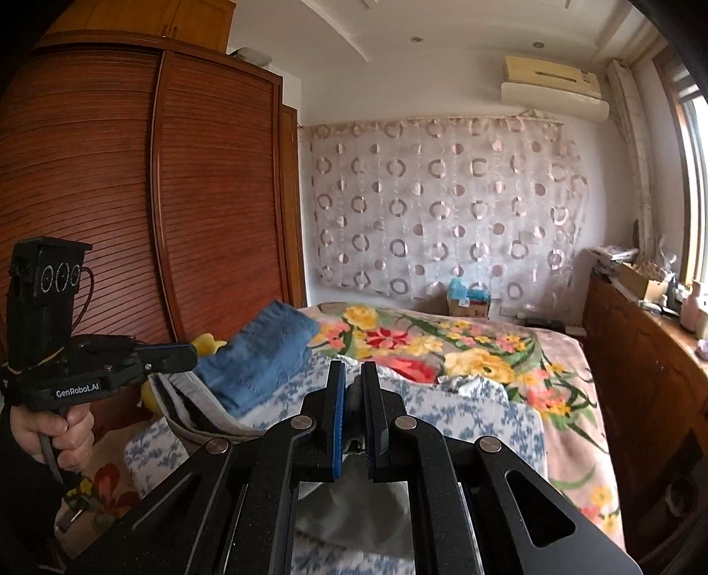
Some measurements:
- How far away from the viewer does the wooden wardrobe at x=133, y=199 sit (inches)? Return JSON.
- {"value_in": 25.7}
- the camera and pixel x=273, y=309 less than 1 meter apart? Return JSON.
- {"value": true}
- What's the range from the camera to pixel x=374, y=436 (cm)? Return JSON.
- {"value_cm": 7.7}
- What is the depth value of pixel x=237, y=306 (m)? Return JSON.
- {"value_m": 1.166}
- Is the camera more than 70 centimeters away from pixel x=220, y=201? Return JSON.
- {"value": true}
